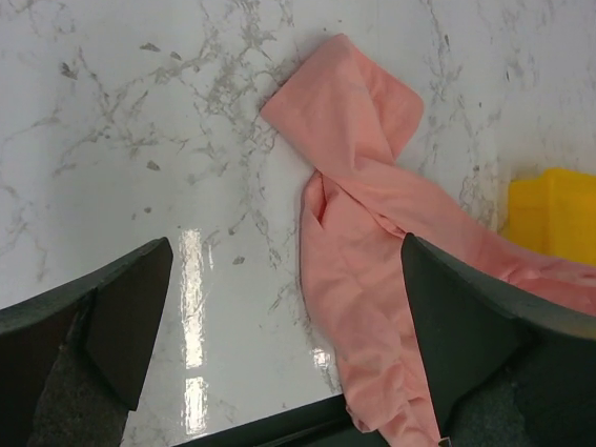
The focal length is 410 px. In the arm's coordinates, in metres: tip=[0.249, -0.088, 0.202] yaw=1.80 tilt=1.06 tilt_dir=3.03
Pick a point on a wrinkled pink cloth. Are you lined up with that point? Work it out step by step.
Wrinkled pink cloth: pixel (347, 115)
Spot straight below the gripper: (158, 240)
Error right in the picture ≈ 0.149 m
Error up in the picture ≈ 0.108 m
Picture right, in the arm's axes = (cos(yaw), sin(yaw)) = (cos(1.80), sin(1.80)) = (-0.227, 0.974)
Picture up, in the arm's axes = (-sin(yaw), cos(yaw)) = (-0.974, -0.227)
Move = error right · picture right + error up · picture up = 0.149 · (-0.227, 0.974) + 0.108 · (-0.974, -0.227) = (-0.139, 0.121) m
Target = tip + move = (0.249, -0.088) + (-0.139, 0.121) = (0.110, 0.033) m
Distance to move = √((-0.139)² + 0.121²) = 0.184 m
Lined up (within 0.02 m)? 0.184 ≥ 0.02, so no
